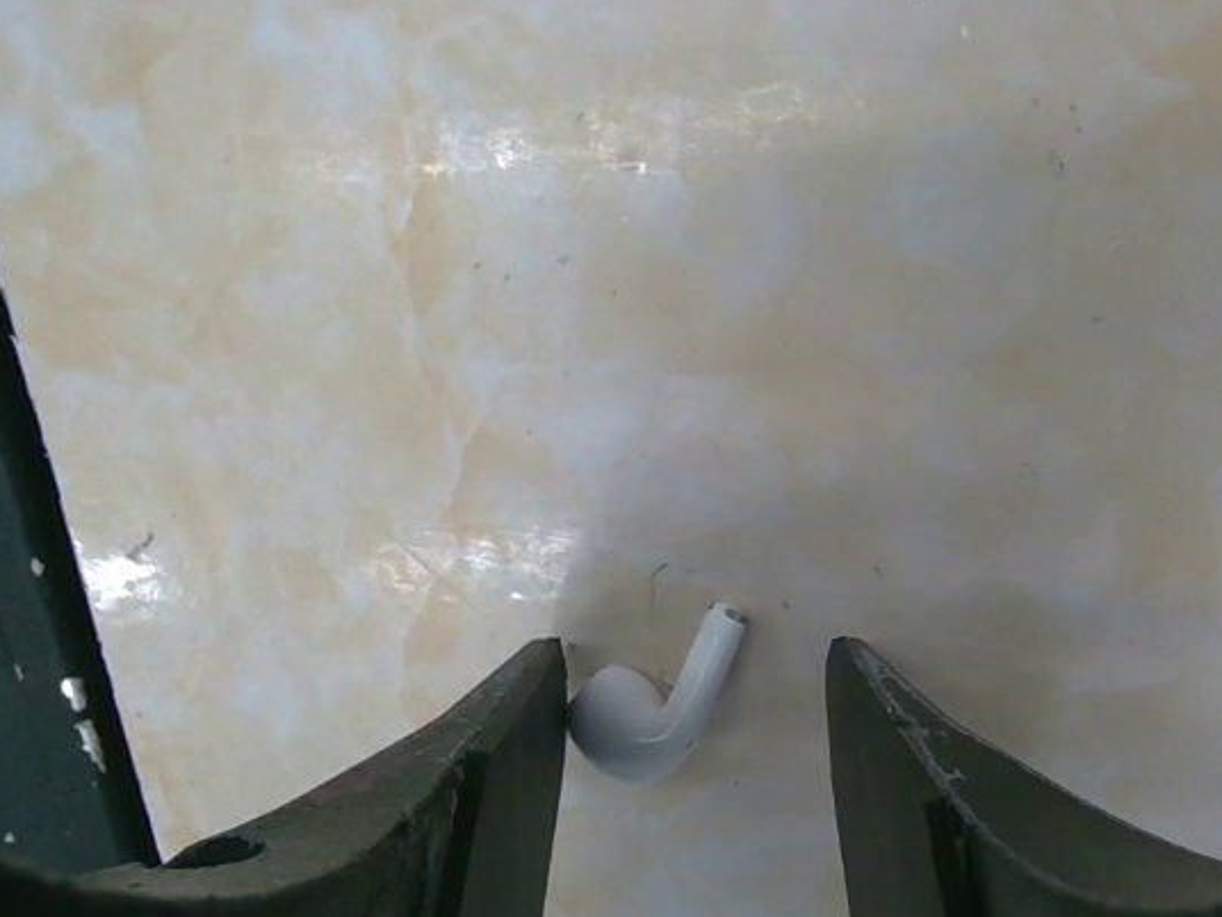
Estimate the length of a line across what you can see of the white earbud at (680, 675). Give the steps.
Real span ≈ 3.4 cm
Edge pixels: (593, 763), (742, 614)
Span in pixels = √((742 − 593)² + (763 − 614)²) = 211 px
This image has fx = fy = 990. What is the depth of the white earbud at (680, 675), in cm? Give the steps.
Depth = focal length × real span ÷ span in pixels = 990 × 3.4 ÷ 211 = 16.0 cm
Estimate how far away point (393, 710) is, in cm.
16.0
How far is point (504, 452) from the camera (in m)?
0.146
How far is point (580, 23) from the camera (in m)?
0.128
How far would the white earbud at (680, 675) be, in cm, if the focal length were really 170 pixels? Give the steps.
Depth = focal length × real span ÷ span in pixels = 170 × 3.4 ÷ 211 = 2.7 cm
